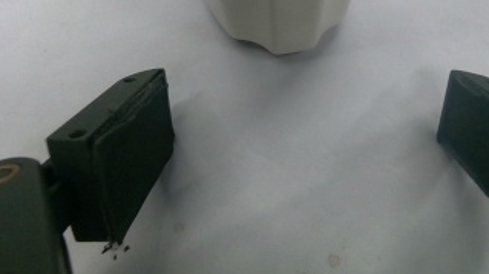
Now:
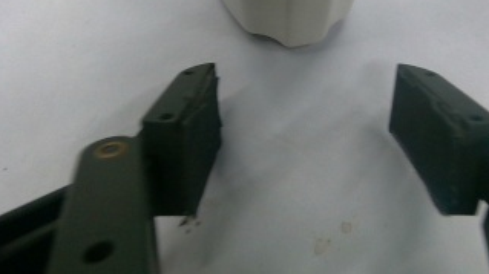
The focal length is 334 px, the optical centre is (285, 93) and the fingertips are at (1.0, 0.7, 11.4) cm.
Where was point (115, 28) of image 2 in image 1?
[92, 31]
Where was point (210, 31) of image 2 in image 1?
[192, 36]
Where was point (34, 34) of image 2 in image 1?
[5, 37]
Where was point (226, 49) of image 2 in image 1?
[208, 56]
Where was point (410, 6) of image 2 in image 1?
[413, 12]
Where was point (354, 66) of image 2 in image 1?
[352, 76]
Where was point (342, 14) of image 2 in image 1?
[336, 19]
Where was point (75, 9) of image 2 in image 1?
[51, 11]
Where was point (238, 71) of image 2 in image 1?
[219, 79]
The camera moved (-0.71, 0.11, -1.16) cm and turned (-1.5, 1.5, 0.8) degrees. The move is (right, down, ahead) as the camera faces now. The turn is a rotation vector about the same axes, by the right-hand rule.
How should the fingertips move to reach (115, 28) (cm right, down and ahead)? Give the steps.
Match in image 1: (92, 31)
Lens distortion: small
Without the rotation = (92, 31) rotated by (1.5, -1.5, -0.8) degrees = (78, 24)
Disparity in x = 78 - 115 = -37 px
Pixels from centre = 78 - 285 = -207 px
Depth = (focal length * move right - pixels from centre * move ahead) / disparity = (334 * (-0.71) - (-207) * (-1.16)) / (-37) = (-237.14 - 240.12) / (-37) = -477.26 / (-37) = 12.9 cm
Right of the camera = (x - centre x) * depth / focal length = (115 - 285) * 12.9 / 334 = -6.6 cm
Down from the camera = (y - centre y) * depth / focal length = (28 - 93) * 12.9 / 334 = -2.5 cm
Offset = (right, down, depth) - fingertips = (-6.6, -2.5, 12.9) - (1.0, 0.7, 11.4) = (-7.6, -3.2, 1.5) cm
Between the fingers? no
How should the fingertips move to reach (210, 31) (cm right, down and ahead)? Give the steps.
Match in image 1: (192, 36)
Lens distortion: small
Without the rotation = (192, 36) rotated by (1.5, -1.5, -0.8) degrees = (181, 28)
Disparity in x = 181 - 210 = -29 px
Pixels from centre = 181 - 285 = -104 px
Depth = (focal length * move right - pixels from centre * move ahead) / disparity = (334 * (-0.71) - (-104) * (-1.16)) / (-29) = (-237.14 - 120.64) / (-29) = -357.78 / (-29) = 12.3 cm
Right of the camera = (x - centre x) * depth / focal length = (210 - 285) * 12.3 / 334 = -2.8 cm
Down from the camera = (y - centre y) * depth / focal length = (31 - 93) * 12.3 / 334 = -2.3 cm
Offset = (right, down, depth) - fingertips = (-2.8, -2.3, 12.3) - (1.0, 0.7, 11.4) = (-3.8, -3.0, 0.9) cm
Between the fingers? no
